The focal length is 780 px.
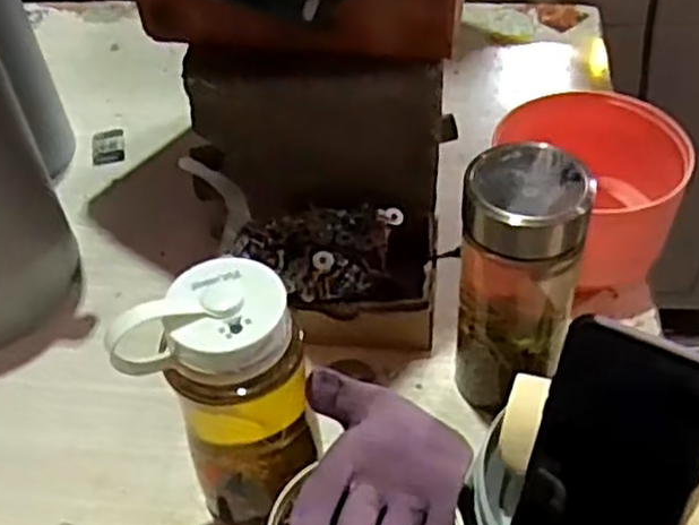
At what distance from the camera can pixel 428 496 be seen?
17.46 inches

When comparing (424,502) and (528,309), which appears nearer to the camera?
(424,502)

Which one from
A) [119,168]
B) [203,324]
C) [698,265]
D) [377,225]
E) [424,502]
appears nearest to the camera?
[203,324]

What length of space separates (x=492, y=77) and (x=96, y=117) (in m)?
0.43

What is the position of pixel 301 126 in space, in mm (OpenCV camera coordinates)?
(-36, -102, 581)

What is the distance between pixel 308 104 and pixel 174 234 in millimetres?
208

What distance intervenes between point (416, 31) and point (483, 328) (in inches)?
8.01

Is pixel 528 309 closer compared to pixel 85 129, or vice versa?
pixel 528 309

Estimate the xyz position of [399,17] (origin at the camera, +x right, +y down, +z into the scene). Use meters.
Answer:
(0.033, -0.161, 0.513)

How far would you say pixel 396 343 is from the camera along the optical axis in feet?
1.96

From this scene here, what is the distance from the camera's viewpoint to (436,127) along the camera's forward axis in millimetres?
586

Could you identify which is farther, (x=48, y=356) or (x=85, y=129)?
(x=85, y=129)

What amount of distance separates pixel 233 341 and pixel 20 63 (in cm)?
45.4

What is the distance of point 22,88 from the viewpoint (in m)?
0.71

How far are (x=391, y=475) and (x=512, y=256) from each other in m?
0.15

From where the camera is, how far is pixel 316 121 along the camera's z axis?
57.6 cm

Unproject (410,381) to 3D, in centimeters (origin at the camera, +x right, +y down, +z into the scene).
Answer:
(4.6, 9.0, 58.9)

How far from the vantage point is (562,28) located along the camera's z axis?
0.91 metres

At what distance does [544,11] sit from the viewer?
92.9cm

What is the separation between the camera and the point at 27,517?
52.8 cm

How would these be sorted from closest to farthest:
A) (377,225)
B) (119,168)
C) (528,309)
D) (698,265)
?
(528,309) → (377,225) → (119,168) → (698,265)

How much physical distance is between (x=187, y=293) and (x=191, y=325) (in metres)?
0.02

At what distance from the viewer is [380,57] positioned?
0.54 meters
